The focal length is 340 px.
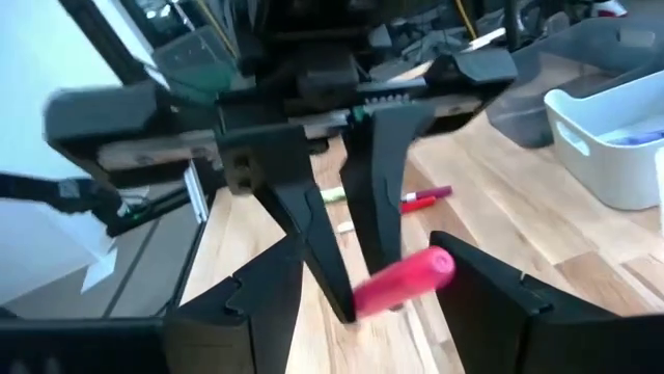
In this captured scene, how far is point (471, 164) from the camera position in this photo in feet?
1.53

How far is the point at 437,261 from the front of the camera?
8.9 cm

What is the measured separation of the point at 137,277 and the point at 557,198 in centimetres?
259.7

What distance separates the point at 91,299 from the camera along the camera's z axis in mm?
2316

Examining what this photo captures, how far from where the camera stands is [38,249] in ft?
8.58

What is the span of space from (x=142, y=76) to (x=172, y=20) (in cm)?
309.2

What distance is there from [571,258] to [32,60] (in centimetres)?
336.4

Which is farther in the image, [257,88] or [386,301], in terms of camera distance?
[257,88]

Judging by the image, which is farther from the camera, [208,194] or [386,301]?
[208,194]

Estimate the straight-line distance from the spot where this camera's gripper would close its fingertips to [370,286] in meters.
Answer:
0.01

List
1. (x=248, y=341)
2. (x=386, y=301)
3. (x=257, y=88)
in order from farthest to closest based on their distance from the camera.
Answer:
(x=257, y=88) > (x=386, y=301) > (x=248, y=341)

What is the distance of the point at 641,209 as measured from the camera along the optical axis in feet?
1.02

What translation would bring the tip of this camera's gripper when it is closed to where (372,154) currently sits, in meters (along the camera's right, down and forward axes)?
(0.003, -0.031, 0.021)

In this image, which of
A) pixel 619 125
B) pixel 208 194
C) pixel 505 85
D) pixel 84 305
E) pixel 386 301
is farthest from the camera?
pixel 84 305

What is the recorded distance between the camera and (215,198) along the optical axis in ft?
2.39

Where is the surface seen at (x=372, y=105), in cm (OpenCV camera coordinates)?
(1.5, -3.5, 14.6)

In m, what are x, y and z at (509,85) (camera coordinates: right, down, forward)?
(0.079, -0.047, 0.155)

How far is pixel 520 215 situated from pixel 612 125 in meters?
0.17

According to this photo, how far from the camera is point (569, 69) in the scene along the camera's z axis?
1.714 feet

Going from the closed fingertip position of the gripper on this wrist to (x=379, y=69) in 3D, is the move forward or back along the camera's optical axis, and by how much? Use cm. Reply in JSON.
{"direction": "forward", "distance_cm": 4.2}

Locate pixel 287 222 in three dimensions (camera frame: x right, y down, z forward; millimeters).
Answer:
(-19, 13, 127)

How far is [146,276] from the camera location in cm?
225.4

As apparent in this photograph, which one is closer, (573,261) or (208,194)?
(573,261)

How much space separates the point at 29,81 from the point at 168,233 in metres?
1.47

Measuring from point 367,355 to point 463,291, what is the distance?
264 mm

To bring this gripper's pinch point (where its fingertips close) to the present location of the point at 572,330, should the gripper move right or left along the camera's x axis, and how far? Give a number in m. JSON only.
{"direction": "right", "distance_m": 0.024}

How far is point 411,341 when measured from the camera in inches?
12.02
